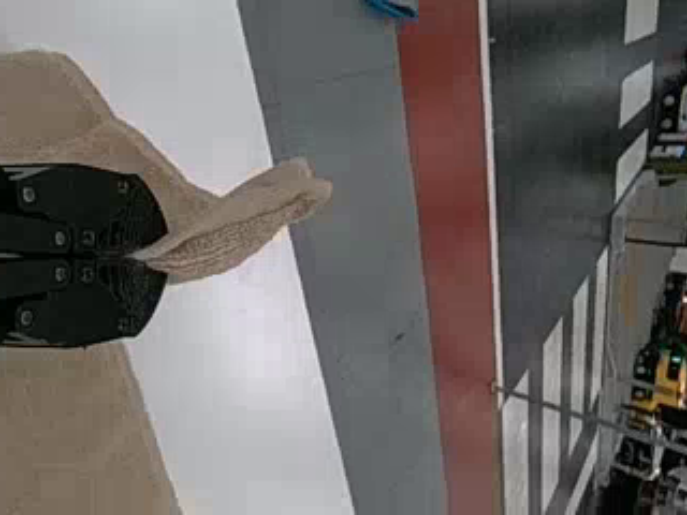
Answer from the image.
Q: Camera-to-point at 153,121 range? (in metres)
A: 0.40
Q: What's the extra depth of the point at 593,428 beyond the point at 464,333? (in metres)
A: 3.49
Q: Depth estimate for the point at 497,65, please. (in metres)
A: 2.86
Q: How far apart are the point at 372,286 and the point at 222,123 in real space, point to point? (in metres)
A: 1.74
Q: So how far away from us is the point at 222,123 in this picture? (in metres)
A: 0.46
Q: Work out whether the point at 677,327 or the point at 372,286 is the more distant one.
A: point at 677,327
